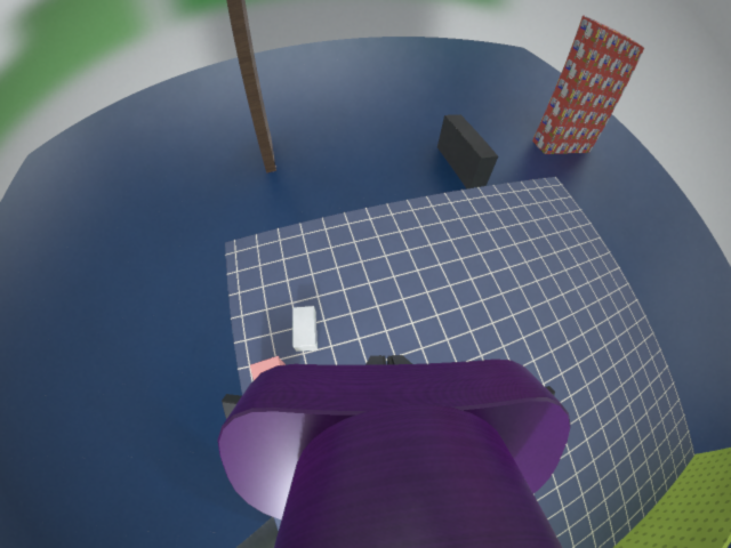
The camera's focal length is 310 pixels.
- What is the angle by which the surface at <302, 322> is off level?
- 0°
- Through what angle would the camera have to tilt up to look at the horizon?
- 60°
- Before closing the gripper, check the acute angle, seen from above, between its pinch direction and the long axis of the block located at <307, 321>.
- 84°
